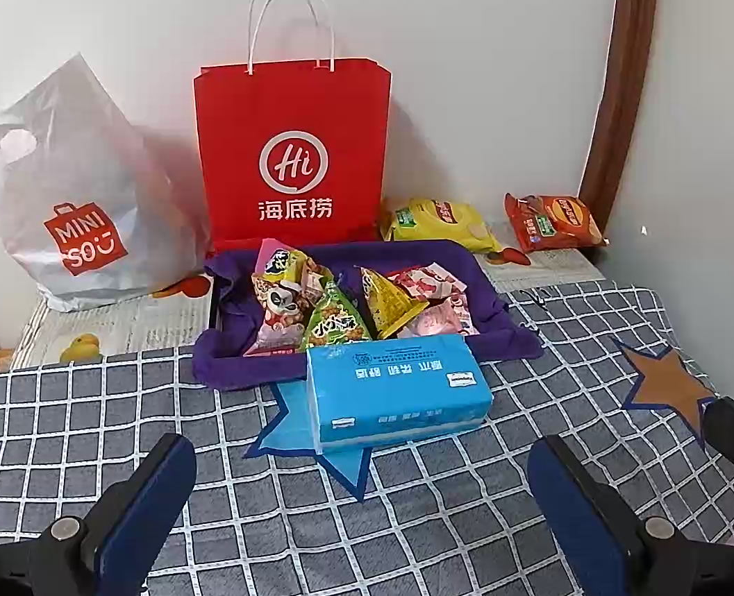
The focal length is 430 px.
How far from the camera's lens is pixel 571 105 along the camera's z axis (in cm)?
66.3

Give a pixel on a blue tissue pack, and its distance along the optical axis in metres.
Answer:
(397,388), 0.357 metres

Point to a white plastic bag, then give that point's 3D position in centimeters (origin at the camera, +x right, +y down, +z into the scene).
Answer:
(85, 212), at (-32.5, -10.4, 41.1)

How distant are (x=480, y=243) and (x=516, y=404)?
29.5 centimetres

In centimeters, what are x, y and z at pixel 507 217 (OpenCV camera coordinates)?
(26.8, -15.6, 77.8)

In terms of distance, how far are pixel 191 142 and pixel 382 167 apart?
0.922ft

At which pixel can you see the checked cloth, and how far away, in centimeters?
(335, 565), 27.8 centimeters

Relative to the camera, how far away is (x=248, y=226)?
543mm

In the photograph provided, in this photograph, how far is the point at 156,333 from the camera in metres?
0.47

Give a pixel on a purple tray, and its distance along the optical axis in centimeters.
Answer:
[230,372], 39.4 centimeters

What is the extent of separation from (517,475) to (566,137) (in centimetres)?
63.1

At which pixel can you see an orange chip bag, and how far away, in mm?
[553,223], 690 mm

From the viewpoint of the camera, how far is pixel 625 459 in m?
0.36

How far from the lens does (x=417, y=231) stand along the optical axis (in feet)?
2.03

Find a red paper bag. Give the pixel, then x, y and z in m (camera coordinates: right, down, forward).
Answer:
(294, 157), at (-0.089, -0.172, 0.499)

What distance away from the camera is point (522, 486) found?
34.4 centimetres

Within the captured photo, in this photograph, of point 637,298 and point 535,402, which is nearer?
point 535,402

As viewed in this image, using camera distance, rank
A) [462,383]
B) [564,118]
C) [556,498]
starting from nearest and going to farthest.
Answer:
1. [556,498]
2. [462,383]
3. [564,118]

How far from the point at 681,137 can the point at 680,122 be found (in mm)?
26

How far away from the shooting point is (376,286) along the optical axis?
1.577 feet

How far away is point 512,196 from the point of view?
28.51 inches

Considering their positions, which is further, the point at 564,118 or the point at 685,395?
the point at 564,118

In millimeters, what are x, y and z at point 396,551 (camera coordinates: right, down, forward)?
(23, 196, 289)
